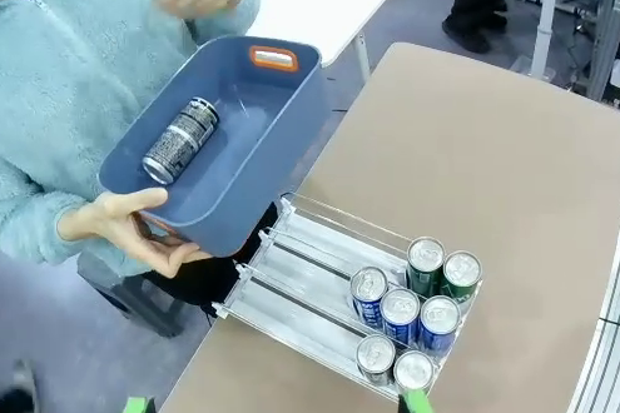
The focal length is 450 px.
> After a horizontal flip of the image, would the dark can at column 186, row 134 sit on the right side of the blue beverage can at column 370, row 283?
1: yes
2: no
1
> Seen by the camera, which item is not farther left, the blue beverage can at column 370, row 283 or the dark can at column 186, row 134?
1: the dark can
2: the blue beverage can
2
